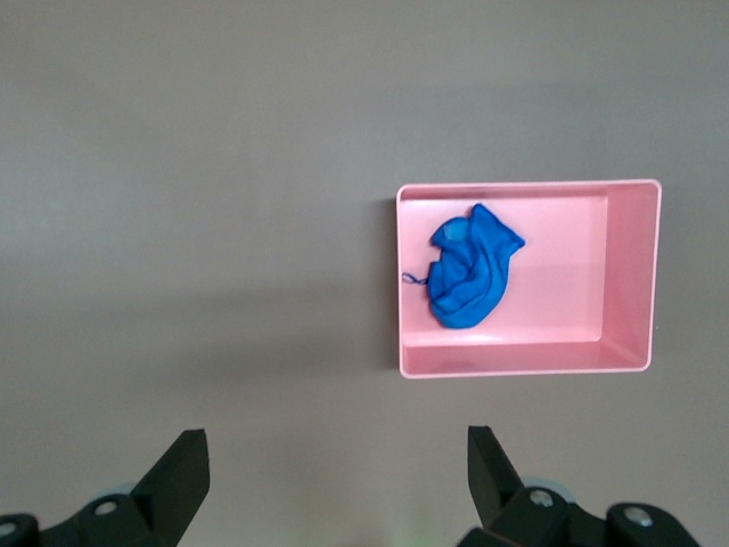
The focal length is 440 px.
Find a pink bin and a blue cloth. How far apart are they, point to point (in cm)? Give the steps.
Pink bin: at (573, 312), depth ≈ 65.0 cm
Blue cloth: at (467, 282), depth ≈ 61.4 cm
Gap across the image ≈ 17.2 cm
Depth gap = 65.0 - 61.4 = 3.6 cm
Total distance = √(gap across the image² + depth gap²) = √(17.2² + 3.6²) = 17.6 cm
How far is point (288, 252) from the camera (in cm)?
63.7
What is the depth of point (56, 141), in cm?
61.6
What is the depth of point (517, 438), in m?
0.68
